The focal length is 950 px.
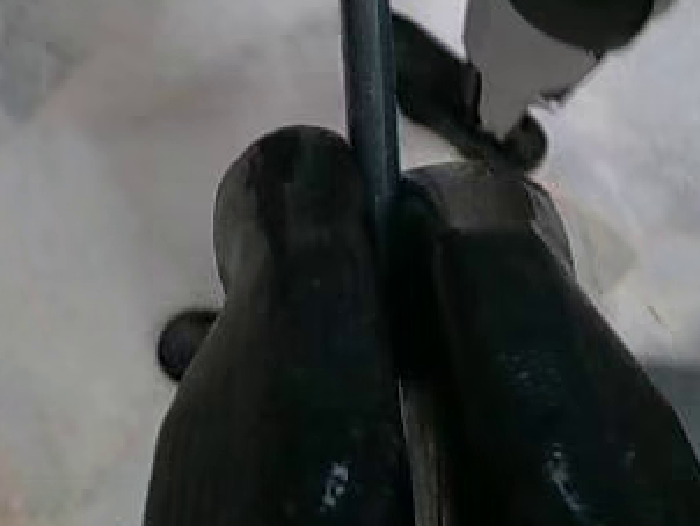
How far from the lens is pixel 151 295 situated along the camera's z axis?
749mm

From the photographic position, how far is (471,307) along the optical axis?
7.0cm

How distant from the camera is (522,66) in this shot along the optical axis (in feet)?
1.702

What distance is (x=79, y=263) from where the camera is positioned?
2.417 feet

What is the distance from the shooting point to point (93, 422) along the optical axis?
0.742 metres

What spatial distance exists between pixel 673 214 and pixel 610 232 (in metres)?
0.070

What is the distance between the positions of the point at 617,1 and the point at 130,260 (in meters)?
0.452

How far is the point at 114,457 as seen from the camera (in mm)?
746

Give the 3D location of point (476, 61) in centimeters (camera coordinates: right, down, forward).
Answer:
(7.5, -11.9, 55.4)

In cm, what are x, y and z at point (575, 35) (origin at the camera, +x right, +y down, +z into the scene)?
(10.8, -10.8, 44.7)

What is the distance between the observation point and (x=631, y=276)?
0.873m

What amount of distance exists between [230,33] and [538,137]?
0.267m

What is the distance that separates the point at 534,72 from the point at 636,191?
1.299 feet

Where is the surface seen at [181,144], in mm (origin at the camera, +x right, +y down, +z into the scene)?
(-135, -95, 752)

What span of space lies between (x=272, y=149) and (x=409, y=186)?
14 millimetres

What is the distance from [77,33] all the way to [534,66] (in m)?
0.394

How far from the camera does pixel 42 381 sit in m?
0.734

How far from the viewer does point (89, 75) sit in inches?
28.94
